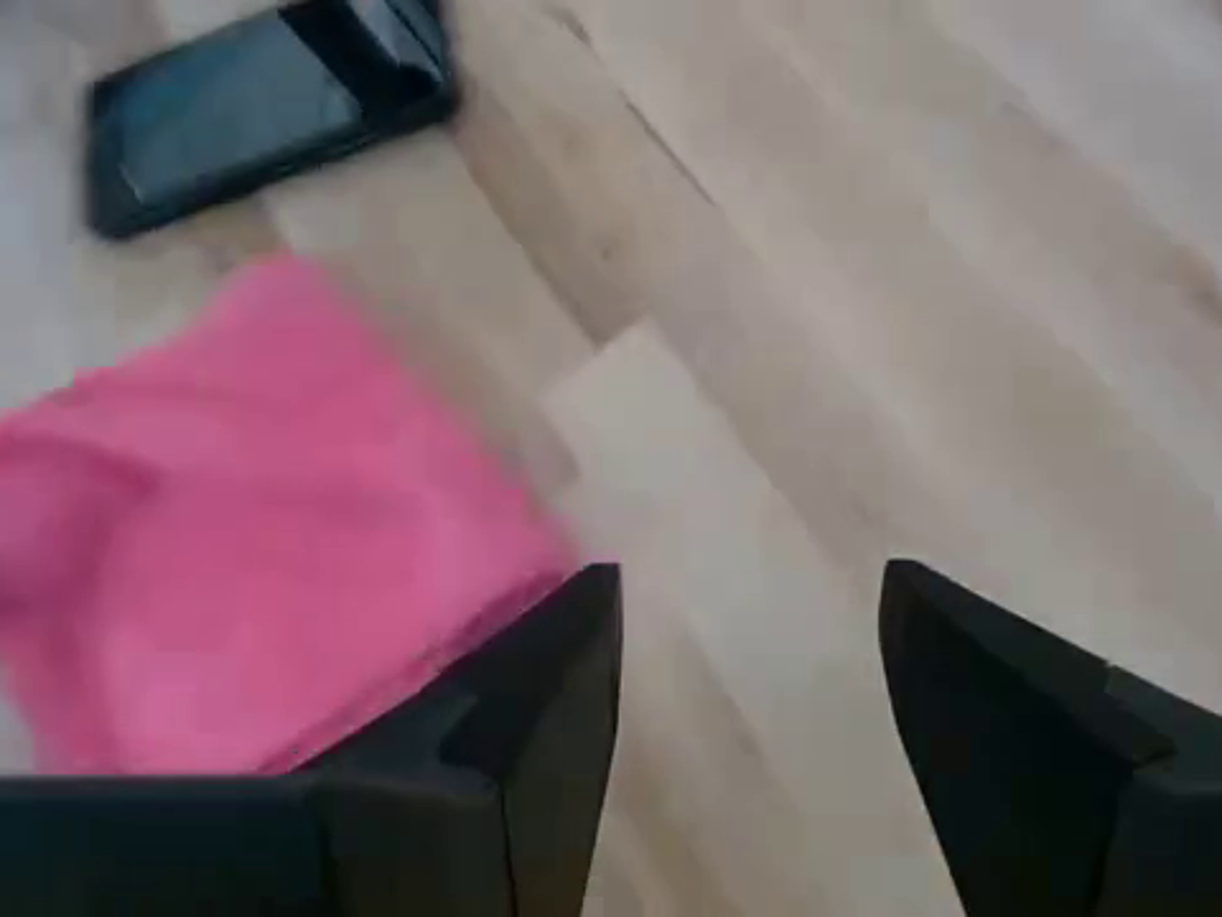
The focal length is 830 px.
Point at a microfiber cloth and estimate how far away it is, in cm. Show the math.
Location: (222, 543)
Endpoints: (10, 694), (429, 391)
Apparent span = √((429 - 10)² + (694 - 391)²) = 517 px
Actual span ≈ 15.0 cm
Distance from the camera = focal length × actual span / apparent span = 830 × 15.0 / 517 = 24.1 cm
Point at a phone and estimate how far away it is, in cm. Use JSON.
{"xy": [319, 77], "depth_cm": 30.5}
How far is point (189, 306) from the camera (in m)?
0.30
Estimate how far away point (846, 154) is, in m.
0.26
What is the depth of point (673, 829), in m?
0.22
